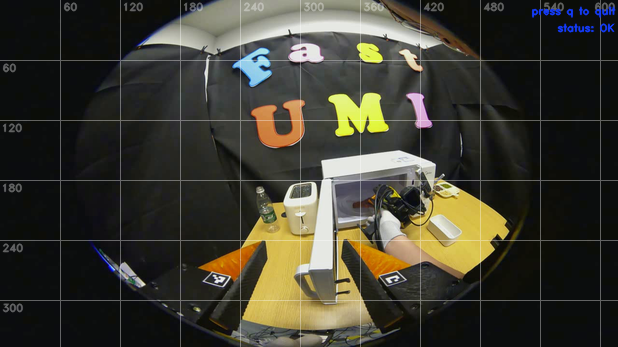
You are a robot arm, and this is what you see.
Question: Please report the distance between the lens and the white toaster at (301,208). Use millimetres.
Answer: About 540 millimeters.

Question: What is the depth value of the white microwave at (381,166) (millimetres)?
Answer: About 519 millimeters.

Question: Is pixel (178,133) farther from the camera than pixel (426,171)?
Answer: Yes.

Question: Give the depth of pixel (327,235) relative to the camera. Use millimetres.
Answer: About 222 millimeters.

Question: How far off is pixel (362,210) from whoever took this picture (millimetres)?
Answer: About 595 millimeters.

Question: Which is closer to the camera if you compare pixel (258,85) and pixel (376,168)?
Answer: Pixel (376,168).

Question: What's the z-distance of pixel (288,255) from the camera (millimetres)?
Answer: About 473 millimeters.

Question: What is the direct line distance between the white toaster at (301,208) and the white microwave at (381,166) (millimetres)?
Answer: About 343 millimeters.

